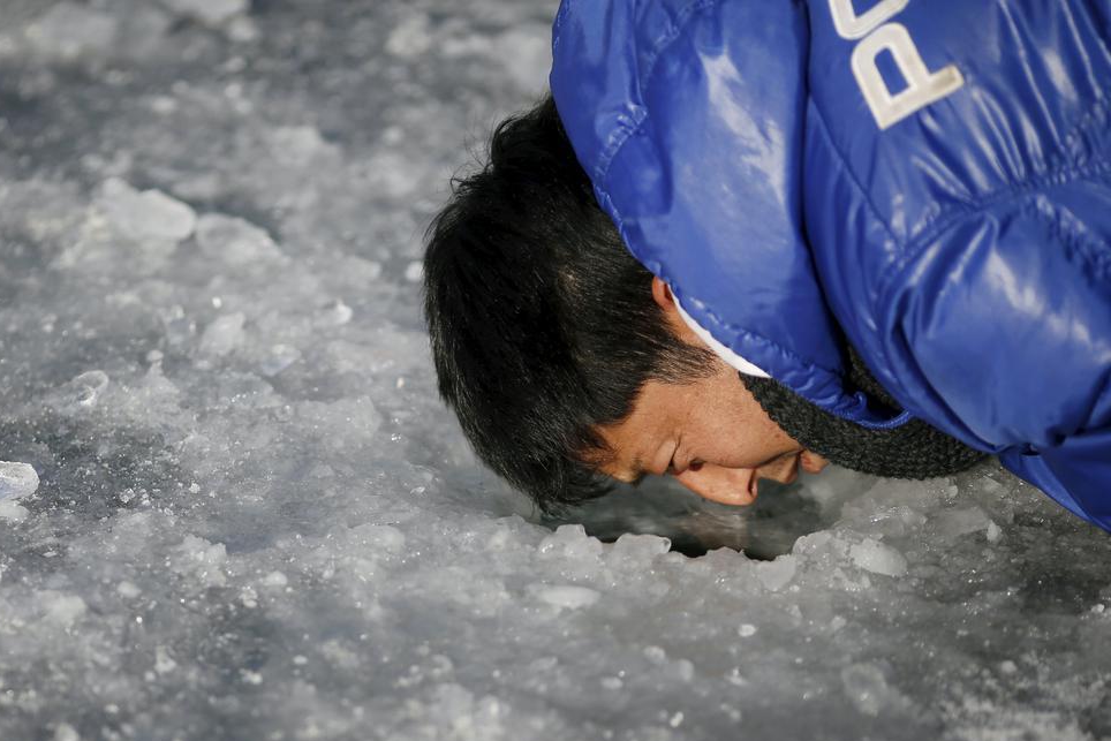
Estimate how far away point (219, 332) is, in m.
3.772
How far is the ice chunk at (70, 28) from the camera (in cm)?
410.0
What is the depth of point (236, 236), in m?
3.859
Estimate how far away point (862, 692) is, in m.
3.507
